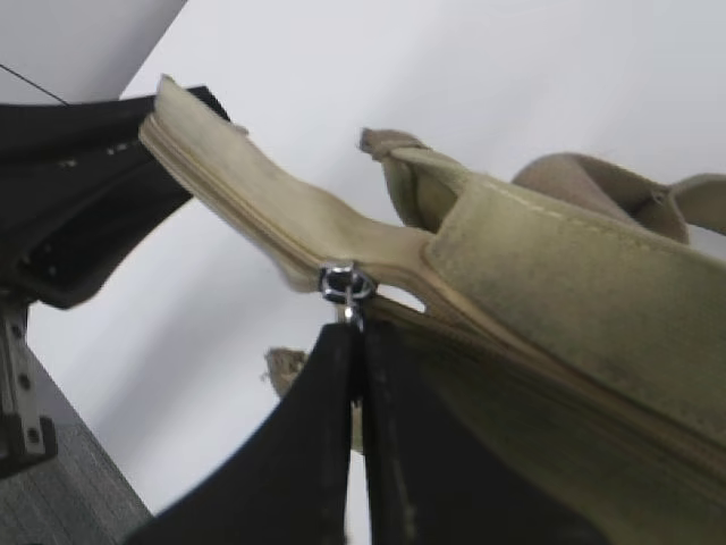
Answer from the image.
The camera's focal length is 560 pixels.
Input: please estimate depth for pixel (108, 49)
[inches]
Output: 24 in
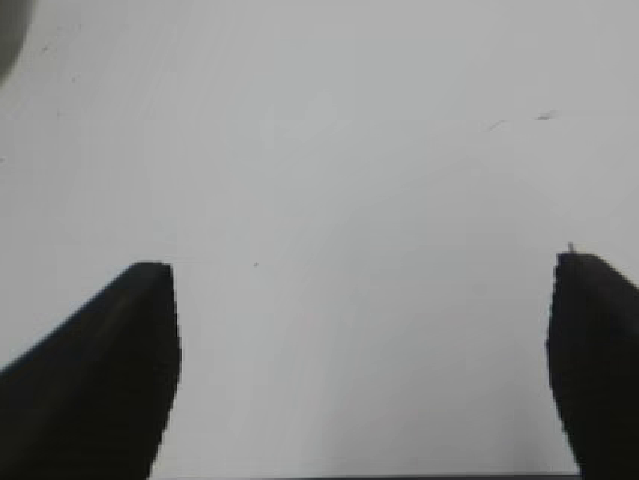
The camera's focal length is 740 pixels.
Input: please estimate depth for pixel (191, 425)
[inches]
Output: 12 in
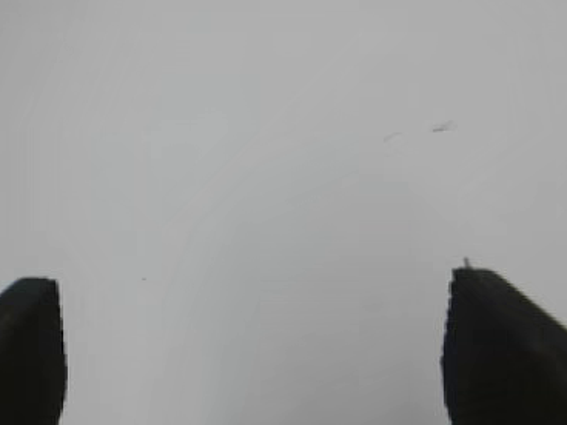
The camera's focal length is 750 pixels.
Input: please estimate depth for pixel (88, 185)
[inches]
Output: 14 in
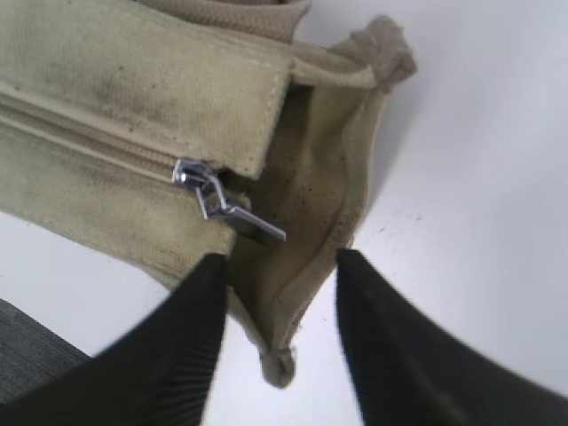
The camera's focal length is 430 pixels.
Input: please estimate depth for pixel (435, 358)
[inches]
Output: 3 in
